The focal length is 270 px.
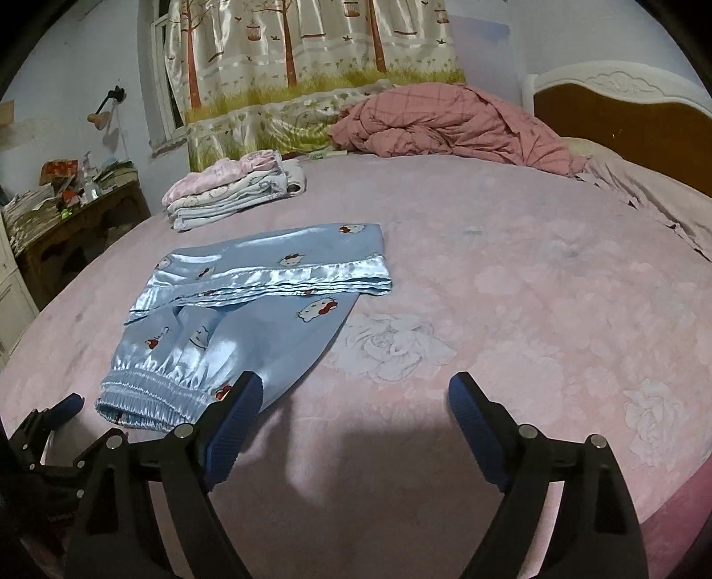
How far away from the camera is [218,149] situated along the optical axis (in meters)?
1.05

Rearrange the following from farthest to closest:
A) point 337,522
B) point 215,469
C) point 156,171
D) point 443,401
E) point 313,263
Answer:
1. point 156,171
2. point 313,263
3. point 443,401
4. point 337,522
5. point 215,469

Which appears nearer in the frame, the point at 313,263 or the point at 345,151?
the point at 313,263

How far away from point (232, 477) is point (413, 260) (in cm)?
23.3

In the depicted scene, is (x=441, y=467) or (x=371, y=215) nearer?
(x=441, y=467)

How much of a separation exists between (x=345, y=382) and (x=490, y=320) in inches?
4.20

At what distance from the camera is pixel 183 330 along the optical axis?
17.4cm

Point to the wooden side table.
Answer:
[84, 232]

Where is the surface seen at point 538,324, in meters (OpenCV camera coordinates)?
(0.128, 0.017, 0.161)

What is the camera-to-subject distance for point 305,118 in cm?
108.8

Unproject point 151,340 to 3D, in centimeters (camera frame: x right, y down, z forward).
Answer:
(-16.0, 3.1, 16.8)

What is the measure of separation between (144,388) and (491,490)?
0.20 m

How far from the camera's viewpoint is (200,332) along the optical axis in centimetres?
16.7

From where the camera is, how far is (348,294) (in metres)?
0.22

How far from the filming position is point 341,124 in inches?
38.27

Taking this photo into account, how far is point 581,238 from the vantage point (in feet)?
0.83

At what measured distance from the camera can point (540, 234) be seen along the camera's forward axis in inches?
10.82

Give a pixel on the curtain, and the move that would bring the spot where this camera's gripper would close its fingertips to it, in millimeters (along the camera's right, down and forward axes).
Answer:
(307, 67), offset (-227, -1136, 799)

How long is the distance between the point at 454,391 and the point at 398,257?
181 mm
